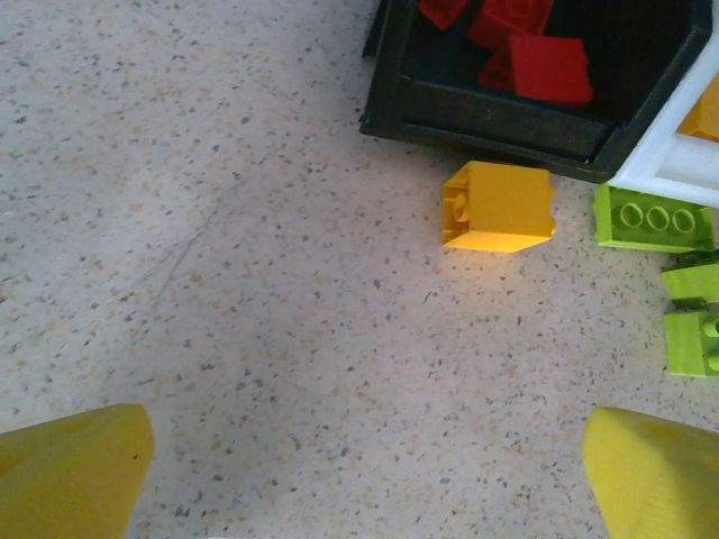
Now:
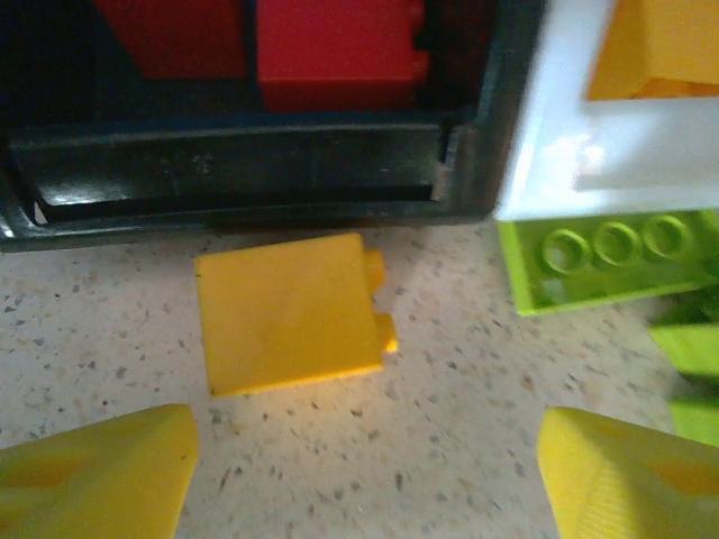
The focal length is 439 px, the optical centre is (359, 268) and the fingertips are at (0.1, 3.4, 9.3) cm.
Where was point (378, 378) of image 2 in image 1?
[516, 262]
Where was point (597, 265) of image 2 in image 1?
[645, 227]
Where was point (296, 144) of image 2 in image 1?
[532, 116]
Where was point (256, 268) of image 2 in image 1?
[499, 174]
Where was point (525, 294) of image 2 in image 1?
[608, 230]
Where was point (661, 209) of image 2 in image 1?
[689, 200]
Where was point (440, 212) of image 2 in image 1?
[586, 171]
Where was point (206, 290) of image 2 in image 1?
[475, 177]
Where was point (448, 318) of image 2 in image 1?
[557, 239]
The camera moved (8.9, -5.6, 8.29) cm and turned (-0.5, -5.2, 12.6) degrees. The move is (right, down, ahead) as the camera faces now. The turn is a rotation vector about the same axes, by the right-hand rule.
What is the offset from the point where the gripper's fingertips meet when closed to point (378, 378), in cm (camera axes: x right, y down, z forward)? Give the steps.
In image 1: (516, 262)
Lens distortion: small
Corrected for the turn = (516, 262) rotated by (0.5, 5.2, -12.6) degrees = (557, 218)
Parallax in x = 557 - 378 = 179 px
Pixels from centre = 557 - 359 = 198 px
Depth = (focal length * move right - pixels from centre * move ahead) / parallax = (439 * 8.9 - 198 * 8.29) / 179 = (3907.1 - 1641.42) / 179 = 2265.68 / 179 = 12.7 cm
Right of the camera = (x - centre x) * depth / focal length = (378 - 359) * 12.7 / 439 = 0.5 cm
Down from the camera = (y - centre y) * depth / focal length = (378 - 268) * 12.7 / 439 = 3.2 cm
Offset = (right, down, depth) - fingertips = (0.5, 3.2, 12.7) - (0.1, 3.4, 9.3) = (0.4, -0.2, 3.4) cm
Would closing now pinch that exact spot? no
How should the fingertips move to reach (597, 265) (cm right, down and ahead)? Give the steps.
In image 1: (645, 227)
Lens distortion: small
Corrected for the turn = (645, 227) rotated by (0.5, 5.2, -12.6) degrees = (688, 150)
Parallax in y = 150 - 265 = -115 px
Pixels from centre = 150 - 268 = -118 px
Depth = (focal length * move down - pixels from centre * move ahead) / parallax = (439 * (-5.6) - (-118) * 8.29) / (-115) = (-2458.4 - (-978.22)) / (-115) = -1480.18 / (-115) = 12.9 cm
Right of the camera = (x - centre x) * depth / focal length = (597 - 359) * 12.9 / 439 = 7.0 cm
Down from the camera = (y - centre y) * depth / focal length = (265 - 268) * 12.9 / 439 = -0.1 cm
Offset = (right, down, depth) - fingertips = (7.0, -0.1, 12.9) - (0.1, 3.4, 9.3) = (6.9, -3.5, 3.6) cm
Would closing now pinch that exact spot? no
